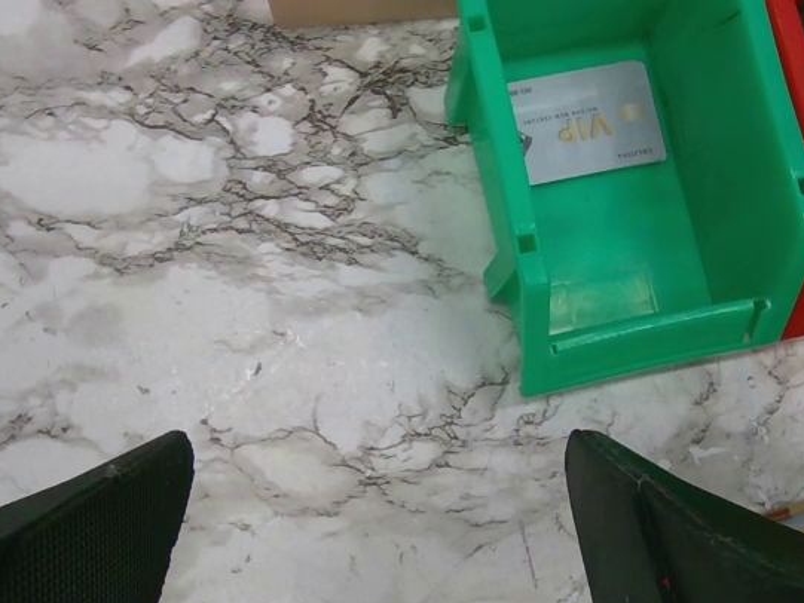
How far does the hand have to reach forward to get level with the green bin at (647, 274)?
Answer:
15.5 cm.
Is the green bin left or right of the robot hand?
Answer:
Right!
